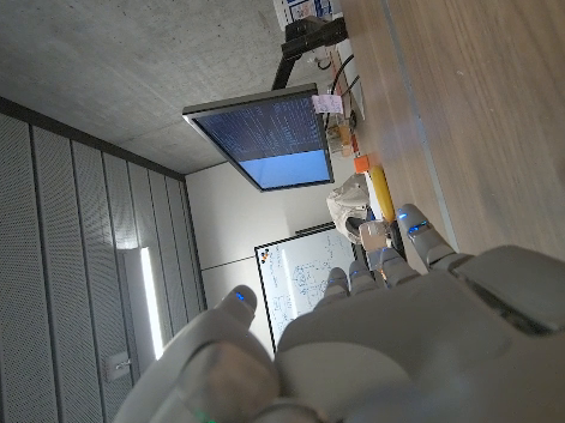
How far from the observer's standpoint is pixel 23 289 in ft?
4.36

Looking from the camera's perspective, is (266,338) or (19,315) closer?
(19,315)

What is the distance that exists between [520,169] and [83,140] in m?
2.22

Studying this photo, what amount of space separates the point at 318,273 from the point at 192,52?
1.51 metres

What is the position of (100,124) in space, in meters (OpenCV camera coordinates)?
(-1.122, -0.495, 1.799)

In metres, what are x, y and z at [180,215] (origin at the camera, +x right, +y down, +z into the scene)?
(-0.924, 0.038, 2.552)

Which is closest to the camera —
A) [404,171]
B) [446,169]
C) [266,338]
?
[446,169]

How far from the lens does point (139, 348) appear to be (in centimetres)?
176.1

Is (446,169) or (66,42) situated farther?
(66,42)

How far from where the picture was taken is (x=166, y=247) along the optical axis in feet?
7.43

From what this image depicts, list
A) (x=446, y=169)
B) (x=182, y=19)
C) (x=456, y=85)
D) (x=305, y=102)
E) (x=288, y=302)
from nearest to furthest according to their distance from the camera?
(x=456, y=85) → (x=446, y=169) → (x=305, y=102) → (x=182, y=19) → (x=288, y=302)

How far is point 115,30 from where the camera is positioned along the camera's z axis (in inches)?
48.16

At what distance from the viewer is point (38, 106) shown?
1.56m

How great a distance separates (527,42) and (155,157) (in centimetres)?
250.9

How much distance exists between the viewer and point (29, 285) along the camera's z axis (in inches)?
53.20

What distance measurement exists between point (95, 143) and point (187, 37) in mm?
1045

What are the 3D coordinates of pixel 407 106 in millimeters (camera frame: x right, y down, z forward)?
(152, -117, 315)

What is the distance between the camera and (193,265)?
2525mm

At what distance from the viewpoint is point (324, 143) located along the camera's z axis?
89.9 centimetres

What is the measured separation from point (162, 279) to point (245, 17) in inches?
68.35

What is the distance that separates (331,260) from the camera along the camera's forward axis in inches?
78.91

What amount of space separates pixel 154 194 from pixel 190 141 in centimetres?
50.4

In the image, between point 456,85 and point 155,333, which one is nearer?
point 456,85
